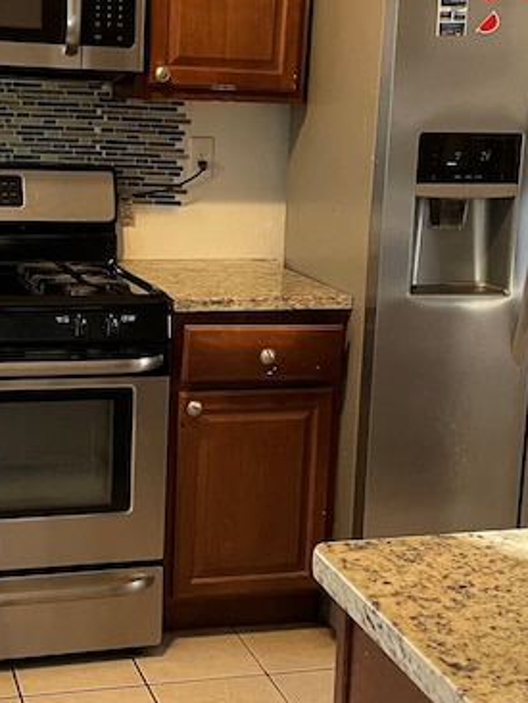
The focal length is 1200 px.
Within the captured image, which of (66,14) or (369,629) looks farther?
(66,14)

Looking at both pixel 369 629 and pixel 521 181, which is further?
pixel 521 181

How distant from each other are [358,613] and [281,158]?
2.50 metres

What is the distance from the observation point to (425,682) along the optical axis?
1034 millimetres

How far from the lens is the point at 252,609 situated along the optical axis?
3210mm

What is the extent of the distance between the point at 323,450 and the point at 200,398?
37 cm

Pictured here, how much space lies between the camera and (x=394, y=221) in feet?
9.52

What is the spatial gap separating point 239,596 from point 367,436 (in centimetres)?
55

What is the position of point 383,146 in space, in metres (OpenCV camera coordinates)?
(0.28, -0.48, 2.86)

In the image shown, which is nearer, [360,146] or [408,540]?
[408,540]

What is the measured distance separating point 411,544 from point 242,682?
171cm

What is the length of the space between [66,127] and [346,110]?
79 centimetres

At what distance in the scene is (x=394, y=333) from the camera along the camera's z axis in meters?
2.95

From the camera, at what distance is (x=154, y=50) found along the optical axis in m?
3.02

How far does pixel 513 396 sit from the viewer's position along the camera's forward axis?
9.99 ft

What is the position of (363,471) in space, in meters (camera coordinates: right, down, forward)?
(0.24, 0.30, 3.02)

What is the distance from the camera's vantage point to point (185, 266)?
3.41 m

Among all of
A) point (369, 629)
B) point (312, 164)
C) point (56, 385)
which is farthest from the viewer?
point (312, 164)

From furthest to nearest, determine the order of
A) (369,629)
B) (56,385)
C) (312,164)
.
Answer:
(312,164) → (56,385) → (369,629)

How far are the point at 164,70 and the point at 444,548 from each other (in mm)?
2011

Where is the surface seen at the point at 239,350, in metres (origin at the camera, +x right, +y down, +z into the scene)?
(-0.06, 0.00, 2.97)

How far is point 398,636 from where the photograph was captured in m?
1.08

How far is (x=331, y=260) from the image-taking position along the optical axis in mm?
3185
